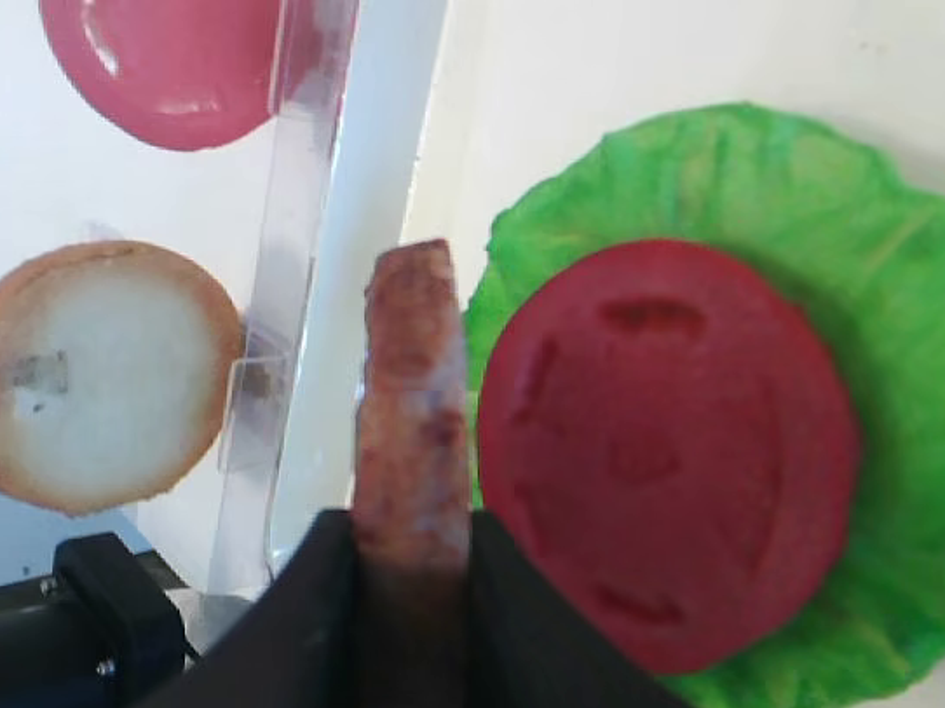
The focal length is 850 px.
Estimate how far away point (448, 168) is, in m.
0.241
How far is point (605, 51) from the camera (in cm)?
19.9
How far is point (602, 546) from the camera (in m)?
0.174
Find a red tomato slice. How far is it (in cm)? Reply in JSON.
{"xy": [666, 471], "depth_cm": 16.2}
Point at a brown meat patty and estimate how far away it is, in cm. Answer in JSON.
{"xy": [412, 384], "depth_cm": 10.5}
